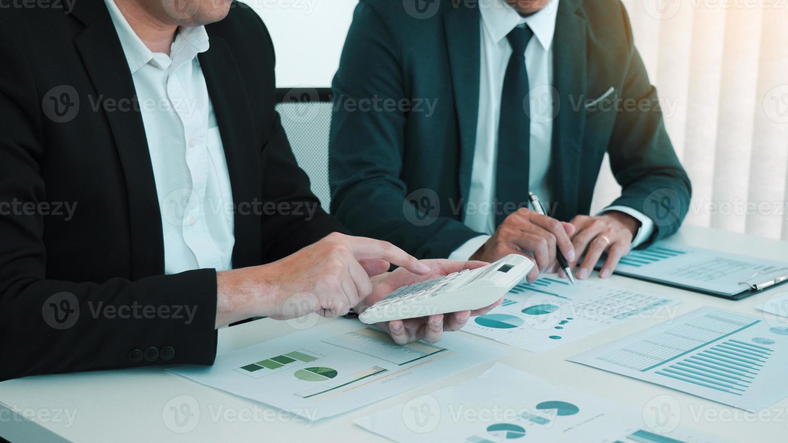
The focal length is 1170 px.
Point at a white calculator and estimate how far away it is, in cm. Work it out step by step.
Pixel: (451, 292)
Edge pixels: (358, 318), (532, 266)
Apparent size = sqrt((532 - 358)^2 + (318 - 266)^2) = 182 px
True size: about 16.8 cm
Distance from the camera = focal length * true size / apparent size = 1170 * 16.8 / 182 = 108.0 cm
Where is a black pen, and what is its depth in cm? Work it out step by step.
Pixel: (557, 252)
Edge pixels: (530, 192), (573, 284)
Apparent size = sqrt((573 - 530)^2 + (284 - 192)^2) = 102 px
True size: about 12.8 cm
Distance from the camera = focal length * true size / apparent size = 1170 * 12.8 / 102 = 146.8 cm
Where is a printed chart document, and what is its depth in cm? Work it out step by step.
Pixel: (335, 368)
Edge pixels: (169, 370), (505, 351)
Apparent size = sqrt((505 - 169)^2 + (370 - 351)^2) = 337 px
True size: about 31.0 cm
Distance from the camera = focal length * true size / apparent size = 1170 * 31.0 / 337 = 107.6 cm
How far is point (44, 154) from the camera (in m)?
1.173
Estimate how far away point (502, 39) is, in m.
1.634
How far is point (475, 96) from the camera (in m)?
1.620
